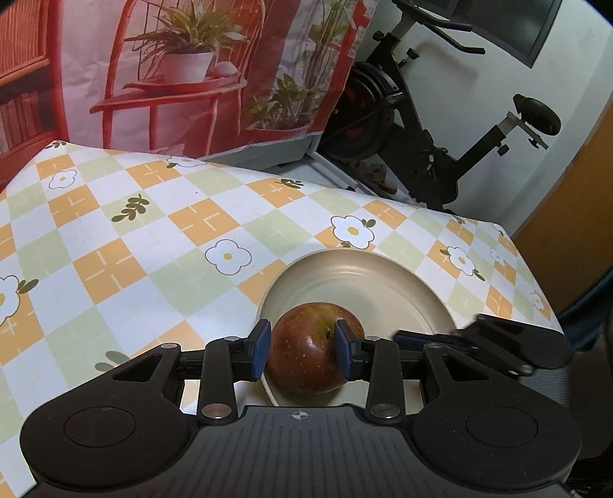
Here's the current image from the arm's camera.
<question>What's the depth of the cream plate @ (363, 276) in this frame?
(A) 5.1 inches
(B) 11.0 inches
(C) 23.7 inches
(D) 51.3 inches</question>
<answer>B</answer>
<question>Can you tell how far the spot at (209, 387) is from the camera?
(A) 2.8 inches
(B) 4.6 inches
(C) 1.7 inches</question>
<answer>A</answer>
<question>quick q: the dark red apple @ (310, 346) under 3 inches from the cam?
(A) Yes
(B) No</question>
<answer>B</answer>
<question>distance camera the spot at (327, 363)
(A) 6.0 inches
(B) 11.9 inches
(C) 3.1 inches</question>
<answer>A</answer>
